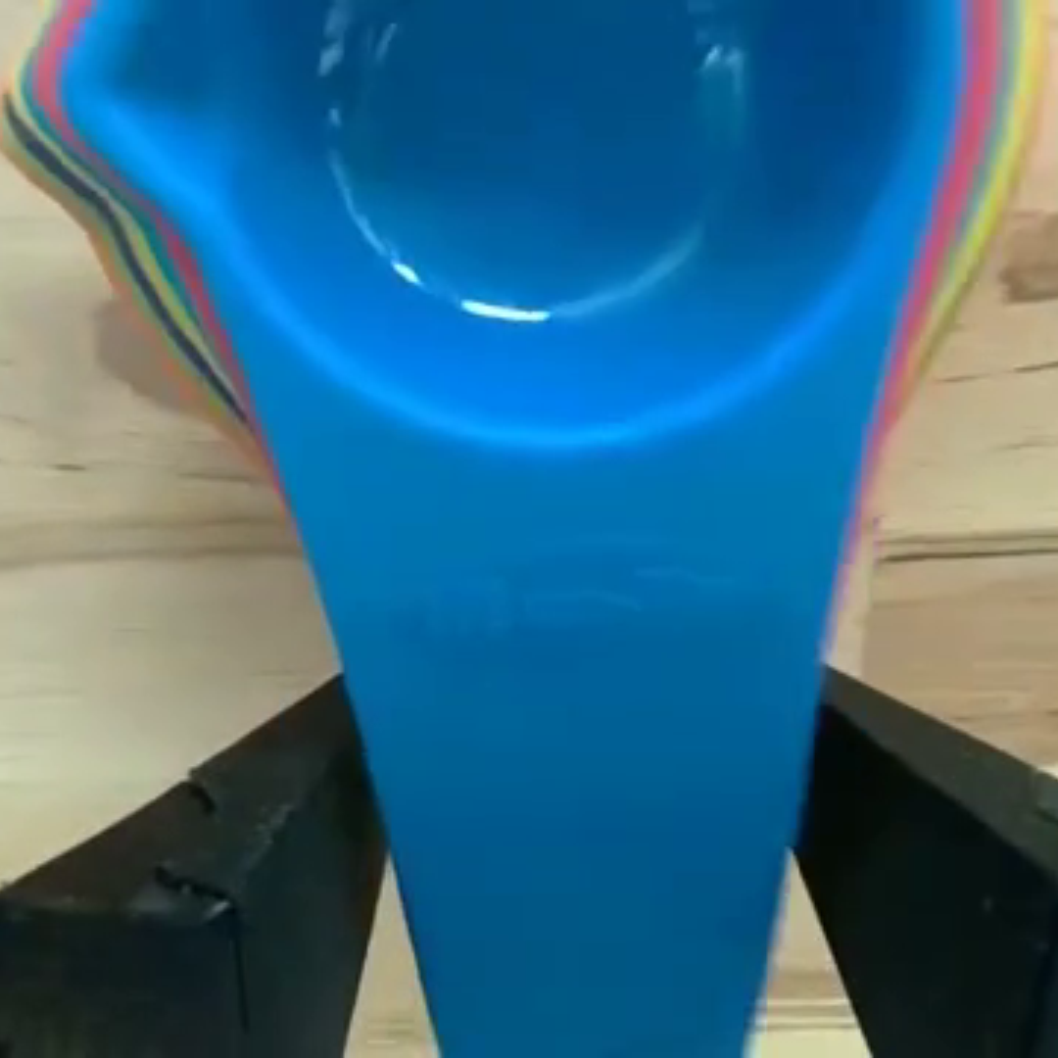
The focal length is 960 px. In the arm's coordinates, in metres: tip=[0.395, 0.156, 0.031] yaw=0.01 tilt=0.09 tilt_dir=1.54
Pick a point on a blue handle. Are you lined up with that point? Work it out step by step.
Blue handle: pixel (592, 706)
Going straight down, the gripper lands at: (593, 693)
Gap right in the image ≈ -0.003 m
Gap up in the image ≈ 0.013 m
Image right, in the arm's axes = (cos(yaw), sin(yaw)) = (cos(0.01), sin(0.01)) = (1.000, 0.010)
Image up, in the arm's axes = (-sin(yaw), cos(yaw)) = (-0.010, 1.000)
Move = gap right × image right + gap up × image up = -0.003 × (1.000, 0.010) + 0.013 × (-0.010, 1.000) = (-0.003, 0.013) m
Target = tip + move = (0.395, 0.156) + (-0.003, 0.013) = (0.392, 0.169) m
Length of the move = √((-0.003)² + 0.013²) = 0.013 m
Lined up (within 0.02 m)? 0.013 < 0.02, so yes
